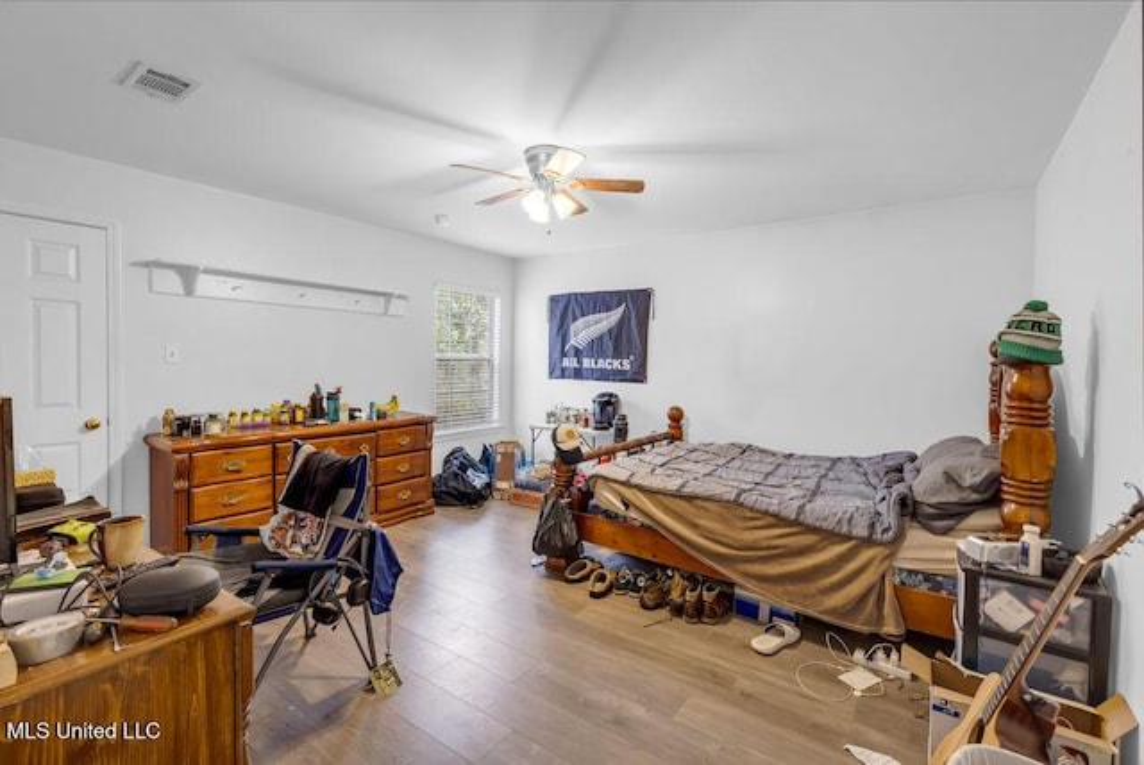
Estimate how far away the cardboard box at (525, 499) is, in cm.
477.7
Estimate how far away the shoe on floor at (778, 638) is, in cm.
248.6
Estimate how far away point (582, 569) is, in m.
3.168
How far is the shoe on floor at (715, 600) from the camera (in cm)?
270.7
